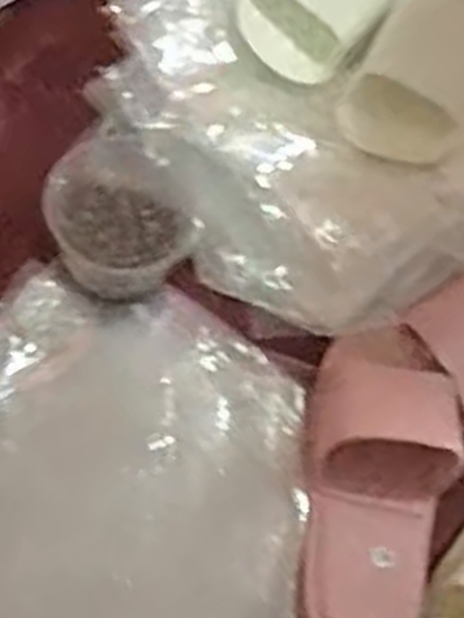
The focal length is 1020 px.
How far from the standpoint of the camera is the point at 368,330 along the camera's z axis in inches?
29.99

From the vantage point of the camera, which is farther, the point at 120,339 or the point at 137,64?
the point at 137,64

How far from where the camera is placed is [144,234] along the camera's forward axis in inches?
29.58

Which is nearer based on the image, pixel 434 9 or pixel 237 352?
pixel 237 352

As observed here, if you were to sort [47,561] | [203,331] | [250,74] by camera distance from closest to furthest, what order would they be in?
[47,561], [203,331], [250,74]

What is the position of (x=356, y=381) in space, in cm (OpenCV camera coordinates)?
(8.8, 5.1, 73.5)

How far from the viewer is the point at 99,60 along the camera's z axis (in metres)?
0.84

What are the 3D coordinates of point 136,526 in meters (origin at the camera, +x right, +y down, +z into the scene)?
(-0.066, 0.149, 0.701)

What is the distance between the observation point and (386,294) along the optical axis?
2.574 ft

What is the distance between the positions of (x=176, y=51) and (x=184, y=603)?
429 millimetres

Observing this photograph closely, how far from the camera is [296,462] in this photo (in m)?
0.73

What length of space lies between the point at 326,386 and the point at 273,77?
27.7 centimetres

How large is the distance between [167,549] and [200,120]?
0.34m

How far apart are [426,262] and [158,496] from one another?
0.28 meters

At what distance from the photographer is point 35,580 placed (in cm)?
68.2

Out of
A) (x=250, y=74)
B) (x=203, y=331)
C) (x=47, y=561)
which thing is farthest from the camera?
(x=250, y=74)

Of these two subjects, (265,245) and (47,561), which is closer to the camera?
(47,561)

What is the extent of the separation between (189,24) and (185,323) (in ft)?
0.85

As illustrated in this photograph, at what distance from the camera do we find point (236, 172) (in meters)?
0.79

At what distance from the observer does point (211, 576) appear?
0.69 m

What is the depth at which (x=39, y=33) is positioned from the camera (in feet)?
2.76

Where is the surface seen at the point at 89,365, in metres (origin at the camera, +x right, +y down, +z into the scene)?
(-0.103, 0.041, 0.730)

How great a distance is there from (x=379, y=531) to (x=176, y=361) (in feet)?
0.60
